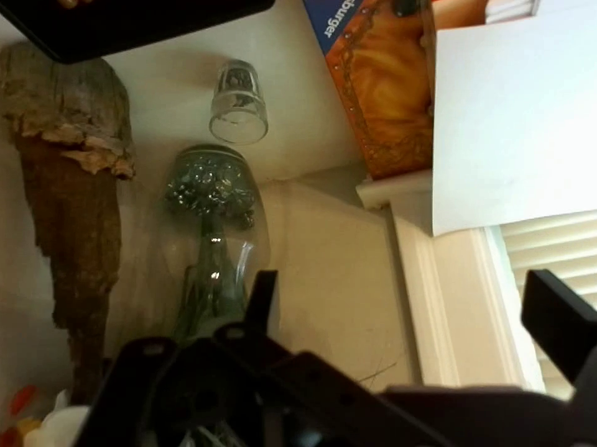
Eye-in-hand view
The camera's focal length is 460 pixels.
Which has the larger distance to the camera, the black tray seen at (x=165, y=27) or the spot at (x=375, y=397)?
Options: the spot at (x=375, y=397) | the black tray seen at (x=165, y=27)
Answer: the black tray seen at (x=165, y=27)
Tell me: the spot at (x=278, y=90) or the spot at (x=158, y=241), which is nearer the camera?
Options: the spot at (x=158, y=241) | the spot at (x=278, y=90)
Answer: the spot at (x=278, y=90)
Of the spot at (x=584, y=428) and the spot at (x=144, y=351), which lies nearer to the camera?
Options: the spot at (x=144, y=351) | the spot at (x=584, y=428)
Answer: the spot at (x=584, y=428)
From the camera's point of view, is the spot at (x=339, y=190) more than 300 mm away?
Options: No | Yes
Answer: Yes
